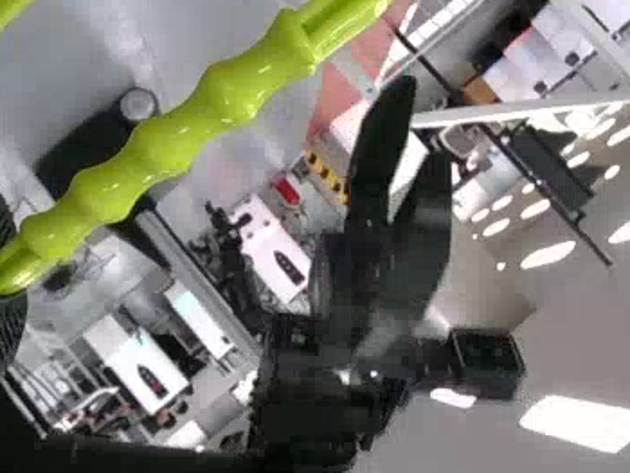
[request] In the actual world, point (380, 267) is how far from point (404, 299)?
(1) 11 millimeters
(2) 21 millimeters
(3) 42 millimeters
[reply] 2
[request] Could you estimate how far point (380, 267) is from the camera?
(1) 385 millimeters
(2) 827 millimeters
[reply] 1
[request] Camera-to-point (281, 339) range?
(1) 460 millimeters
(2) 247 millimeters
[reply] 1
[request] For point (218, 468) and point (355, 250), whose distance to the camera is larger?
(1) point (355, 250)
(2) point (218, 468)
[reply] 2
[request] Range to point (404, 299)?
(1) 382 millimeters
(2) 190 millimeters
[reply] 1
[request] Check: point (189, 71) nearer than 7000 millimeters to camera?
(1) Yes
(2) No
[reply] 1
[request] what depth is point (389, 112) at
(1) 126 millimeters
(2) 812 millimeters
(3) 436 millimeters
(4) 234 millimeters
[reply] 3
